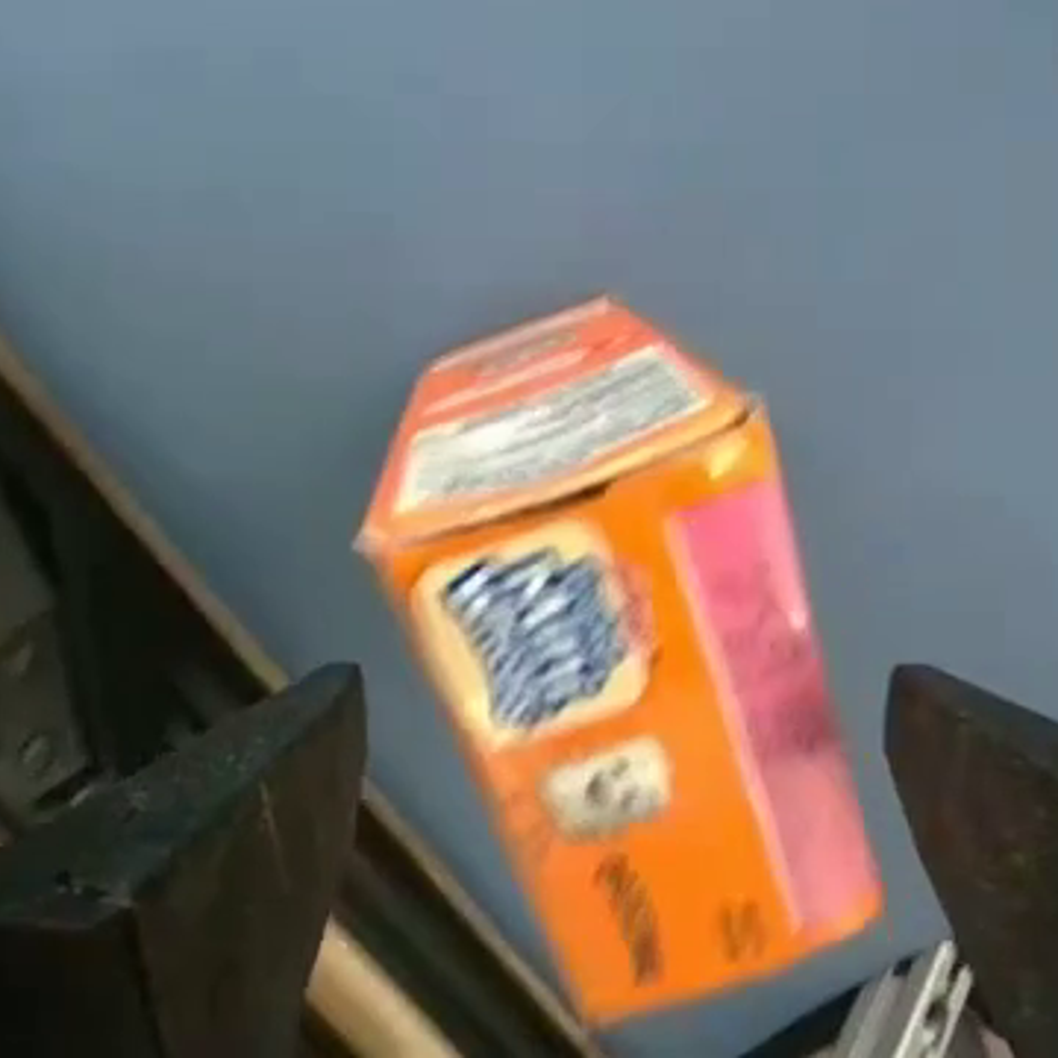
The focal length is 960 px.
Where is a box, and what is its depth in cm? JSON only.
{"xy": [844, 853], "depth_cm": 11.6}
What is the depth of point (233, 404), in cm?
22.2
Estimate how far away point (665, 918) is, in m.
0.117
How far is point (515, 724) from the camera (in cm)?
10.8
